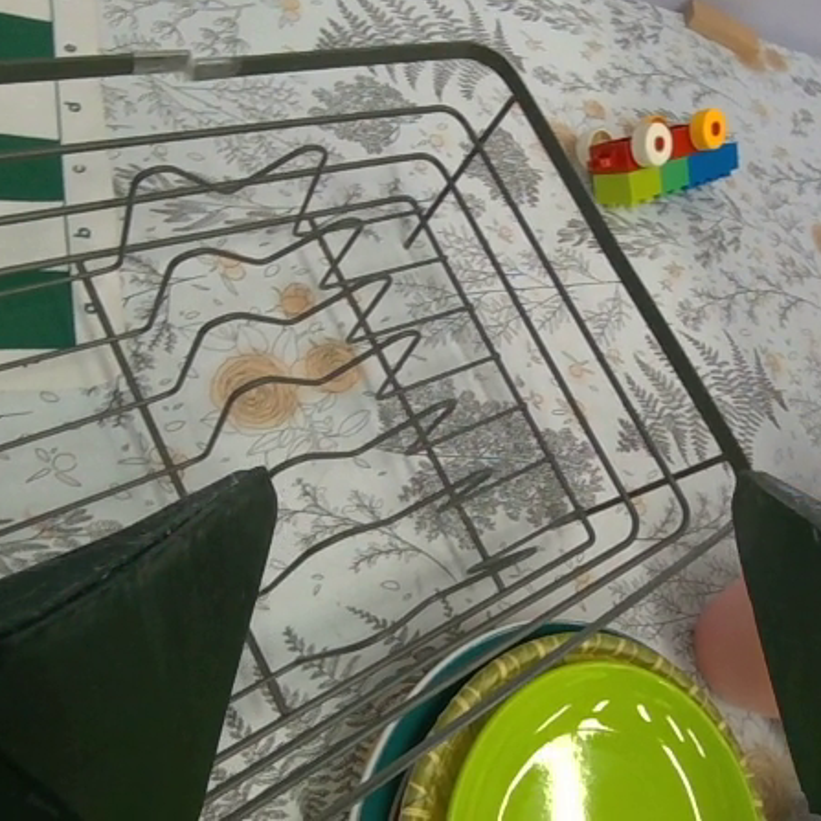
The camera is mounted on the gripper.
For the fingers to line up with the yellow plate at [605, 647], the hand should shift 1.8 inches right.
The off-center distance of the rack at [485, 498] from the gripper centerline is 0.4 inches left.
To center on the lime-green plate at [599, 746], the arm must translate right.
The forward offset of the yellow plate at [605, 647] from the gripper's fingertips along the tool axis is 2.2 inches.
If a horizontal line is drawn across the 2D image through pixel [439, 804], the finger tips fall above it.
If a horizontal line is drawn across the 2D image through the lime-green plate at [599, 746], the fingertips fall above it.
